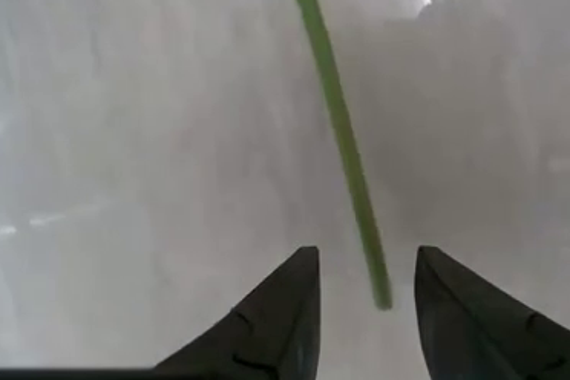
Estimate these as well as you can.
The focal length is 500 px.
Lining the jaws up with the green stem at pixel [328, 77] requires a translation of 9 millimetres to the left and 38 millimetres up.
